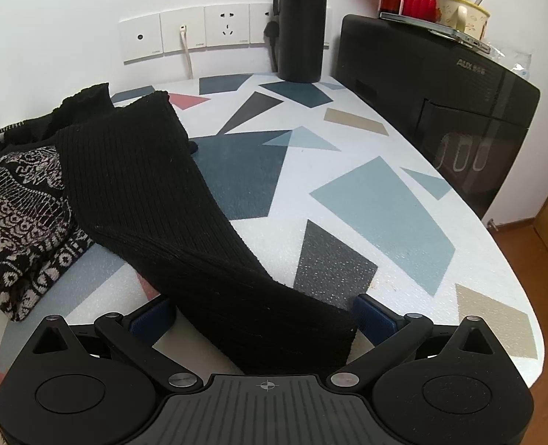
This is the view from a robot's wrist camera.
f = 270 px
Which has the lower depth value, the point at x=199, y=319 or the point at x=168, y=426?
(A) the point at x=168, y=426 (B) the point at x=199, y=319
(A) the point at x=168, y=426
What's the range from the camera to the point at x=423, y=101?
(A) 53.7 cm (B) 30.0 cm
(B) 30.0 cm
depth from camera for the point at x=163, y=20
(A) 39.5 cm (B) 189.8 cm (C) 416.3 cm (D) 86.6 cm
(A) 39.5 cm
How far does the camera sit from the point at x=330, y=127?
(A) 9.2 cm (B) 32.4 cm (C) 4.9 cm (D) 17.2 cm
(B) 32.4 cm
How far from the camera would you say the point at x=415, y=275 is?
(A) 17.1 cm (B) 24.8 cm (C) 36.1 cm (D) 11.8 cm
(A) 17.1 cm
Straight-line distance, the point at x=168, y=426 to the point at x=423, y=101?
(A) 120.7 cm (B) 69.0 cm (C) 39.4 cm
(C) 39.4 cm
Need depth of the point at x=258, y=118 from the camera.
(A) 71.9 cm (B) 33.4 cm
(B) 33.4 cm
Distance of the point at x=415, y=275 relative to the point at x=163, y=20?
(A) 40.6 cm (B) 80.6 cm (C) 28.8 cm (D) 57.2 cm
(D) 57.2 cm
